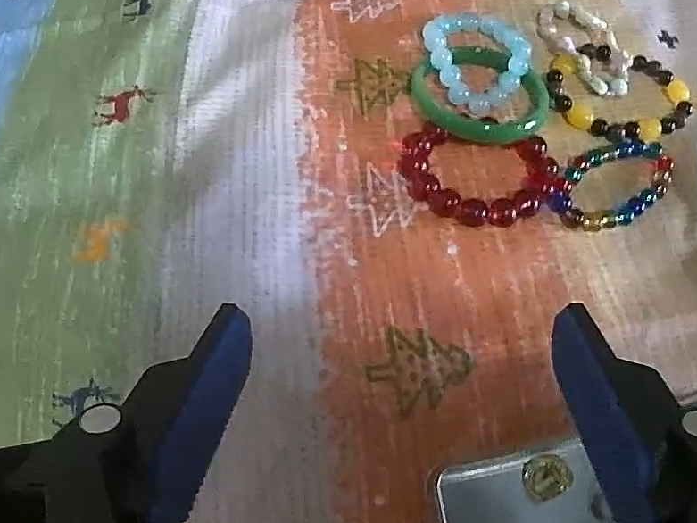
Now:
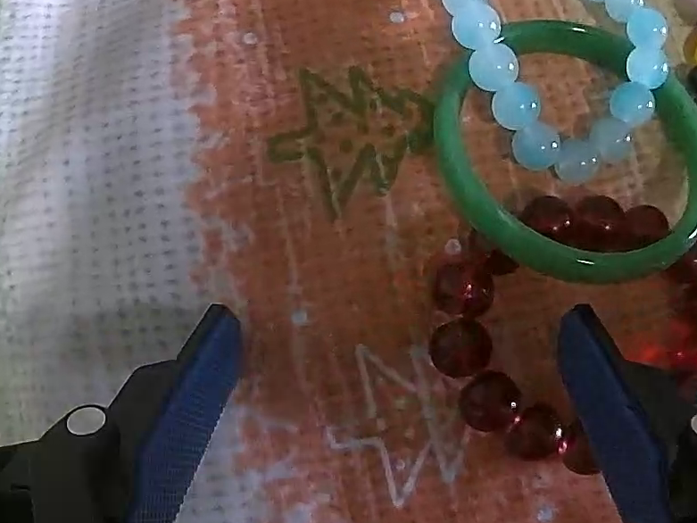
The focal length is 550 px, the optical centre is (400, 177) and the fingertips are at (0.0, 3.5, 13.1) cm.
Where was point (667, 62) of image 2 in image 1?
[529, 65]
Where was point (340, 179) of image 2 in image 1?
[368, 100]
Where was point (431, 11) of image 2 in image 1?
[418, 40]
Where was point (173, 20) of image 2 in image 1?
[295, 31]
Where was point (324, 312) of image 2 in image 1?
[354, 147]
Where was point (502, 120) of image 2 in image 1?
[443, 82]
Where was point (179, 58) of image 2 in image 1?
[297, 46]
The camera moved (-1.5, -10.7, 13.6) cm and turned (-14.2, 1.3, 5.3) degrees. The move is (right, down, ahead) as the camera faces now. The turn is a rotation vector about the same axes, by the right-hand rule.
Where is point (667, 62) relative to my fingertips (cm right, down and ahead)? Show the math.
Same point in image 1: (529, 65)
Lens distortion: significant, but it mostly cancels in the depth
Without the rotation = (529, 65) rotated by (14.2, -1.3, -5.3) degrees = (508, -99)
Shift in y = -99 - 62 = -161 px
Pixels from centre = -99 - 177 = -276 px
Depth = (focal length * move down - pixels from centre * move ahead) / shift = (550 * (-10.7) - (-276) * 13.6) / (-161) = (-5885 - (-3753.6)) / (-161) = -2131.4 / (-161) = 13.2 cm
Right of the camera: about 7.1 cm
Down from the camera: about -3.1 cm
Offset = (right, down, depth) - fingertips = (7.1, -3.1, 13.2) - (0.0, 3.5, 13.1) = (7.1, -6.6, 0.1) cm
If I closed now, would that point be between the fingertips? no
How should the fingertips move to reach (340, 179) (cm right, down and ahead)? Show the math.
Same point in image 1: (368, 100)
Lens distortion: small
Without the rotation = (368, 100) rotated by (14.2, -1.3, -5.3) degrees = (339, -43)
Shift in y = -43 - 179 = -222 px
Pixels from centre = -43 - 177 = -220 px
Depth = (focal length * move down - pixels from centre * move ahead) / shift = (550 * (-10.7) - (-220) * 13.6) / (-222) = (-5885 - (-2992)) / (-222) = -2893 / (-222) = 13.0 cm
Right of the camera = (x - centre x) * depth / focal length = (340 - 400) * 13.0 / 550 = -1.4 cm
Down from the camera = (y - centre y) * depth / focal length = (179 - 177) * 13.0 / 550 = 0.0 cm
Offset = (right, down, depth) - fingertips = (-1.4, 0.0, 13.0) - (0.0, 3.5, 13.1) = (-1.4, -3.5, -0.1) cm
If I closed now, would that point be between the fingertips? no
